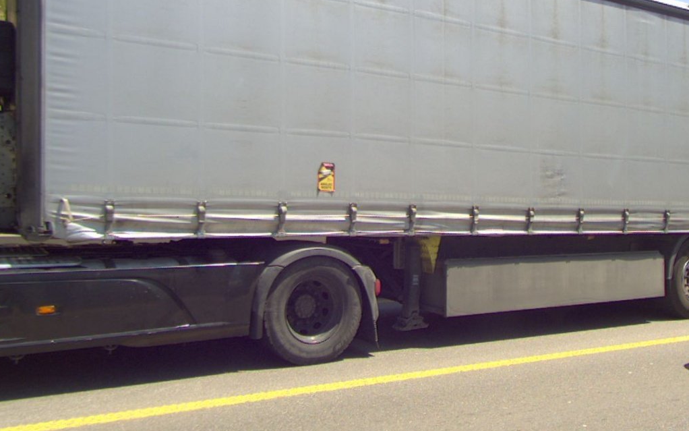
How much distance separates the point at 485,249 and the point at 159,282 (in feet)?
12.6

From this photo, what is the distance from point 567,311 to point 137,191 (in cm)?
589

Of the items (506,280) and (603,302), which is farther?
(603,302)

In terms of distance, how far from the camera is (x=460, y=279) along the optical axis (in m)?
7.02

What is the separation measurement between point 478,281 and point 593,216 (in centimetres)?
169

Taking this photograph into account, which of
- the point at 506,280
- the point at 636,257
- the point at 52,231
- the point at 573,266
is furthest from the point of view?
the point at 636,257

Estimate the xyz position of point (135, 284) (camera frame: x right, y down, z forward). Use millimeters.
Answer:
(-1637, 522, 5291)

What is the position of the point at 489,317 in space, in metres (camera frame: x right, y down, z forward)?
(1.75, 1.18, 7.98)

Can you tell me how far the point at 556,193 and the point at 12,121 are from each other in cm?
544

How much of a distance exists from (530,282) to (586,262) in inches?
36.7

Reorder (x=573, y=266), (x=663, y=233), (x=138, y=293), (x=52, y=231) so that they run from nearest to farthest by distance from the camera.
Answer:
(x=52, y=231) → (x=138, y=293) → (x=573, y=266) → (x=663, y=233)

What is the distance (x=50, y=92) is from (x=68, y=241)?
3.40 feet

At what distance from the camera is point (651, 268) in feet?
27.6

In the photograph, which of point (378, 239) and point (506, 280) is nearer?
point (506, 280)

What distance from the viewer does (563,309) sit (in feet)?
29.3

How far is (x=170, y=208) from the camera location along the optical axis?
5291 mm

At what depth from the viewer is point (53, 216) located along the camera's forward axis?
16.3 feet

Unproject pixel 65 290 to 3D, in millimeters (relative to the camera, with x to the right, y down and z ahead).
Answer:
(-2142, 551, 5202)

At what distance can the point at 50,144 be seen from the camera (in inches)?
192

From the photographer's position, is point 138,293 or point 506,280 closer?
point 138,293

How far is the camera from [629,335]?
7.22 meters

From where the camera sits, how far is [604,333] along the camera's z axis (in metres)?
7.38

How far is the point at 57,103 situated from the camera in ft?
16.2
